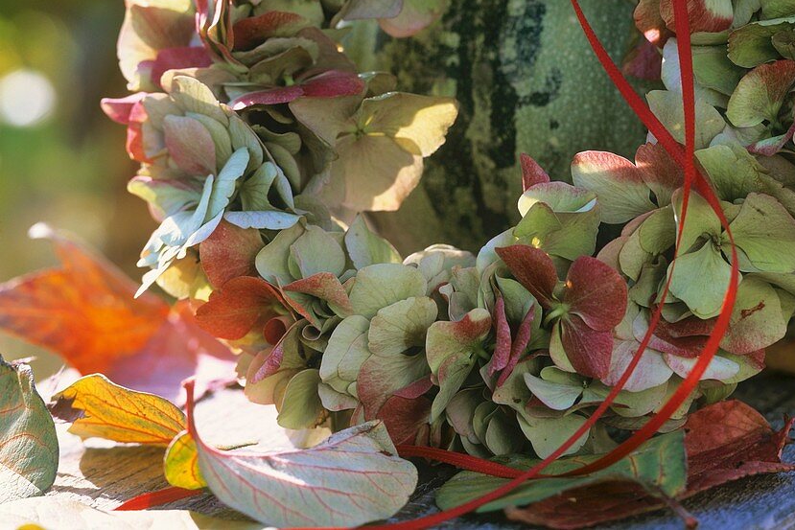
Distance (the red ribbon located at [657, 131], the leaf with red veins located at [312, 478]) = 14.0 centimetres
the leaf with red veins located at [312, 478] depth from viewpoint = 48.8 centimetres
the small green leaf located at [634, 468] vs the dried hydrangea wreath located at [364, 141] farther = the dried hydrangea wreath
